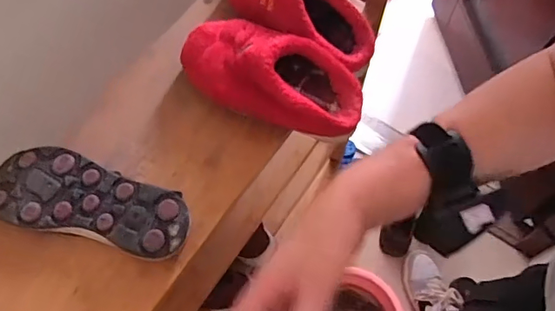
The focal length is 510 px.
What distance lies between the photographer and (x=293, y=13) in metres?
0.65

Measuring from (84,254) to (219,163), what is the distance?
0.632 ft

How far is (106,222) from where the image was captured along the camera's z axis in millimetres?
581

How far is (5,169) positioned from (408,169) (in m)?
0.49

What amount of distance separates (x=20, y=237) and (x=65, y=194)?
0.250 feet

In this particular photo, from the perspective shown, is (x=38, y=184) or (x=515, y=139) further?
(x=38, y=184)

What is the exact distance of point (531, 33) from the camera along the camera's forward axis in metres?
1.69

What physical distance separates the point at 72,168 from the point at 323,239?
37.1 centimetres

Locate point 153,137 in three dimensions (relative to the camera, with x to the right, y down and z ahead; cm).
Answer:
(-16.1, -2.3, 66.1)

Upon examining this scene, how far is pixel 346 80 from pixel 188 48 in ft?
0.70

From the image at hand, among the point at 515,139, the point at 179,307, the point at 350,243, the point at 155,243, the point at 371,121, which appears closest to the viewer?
the point at 350,243

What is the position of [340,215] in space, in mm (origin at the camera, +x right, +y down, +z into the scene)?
(46, 43, 369)

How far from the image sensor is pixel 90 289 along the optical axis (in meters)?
0.58

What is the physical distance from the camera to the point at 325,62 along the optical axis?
63.8 centimetres

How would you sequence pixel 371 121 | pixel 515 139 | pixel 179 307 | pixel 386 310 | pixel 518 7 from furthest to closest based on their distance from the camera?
pixel 518 7 > pixel 371 121 > pixel 386 310 > pixel 179 307 > pixel 515 139

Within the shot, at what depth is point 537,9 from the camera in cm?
170.3

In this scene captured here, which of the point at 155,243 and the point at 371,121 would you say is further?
the point at 371,121

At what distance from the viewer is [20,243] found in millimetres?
599

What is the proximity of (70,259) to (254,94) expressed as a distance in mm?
292

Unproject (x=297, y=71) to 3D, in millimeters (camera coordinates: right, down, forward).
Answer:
(27, -111, 672)

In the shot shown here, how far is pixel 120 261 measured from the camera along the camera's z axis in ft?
1.93

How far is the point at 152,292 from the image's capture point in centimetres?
57.3

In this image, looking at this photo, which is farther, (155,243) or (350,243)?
(155,243)
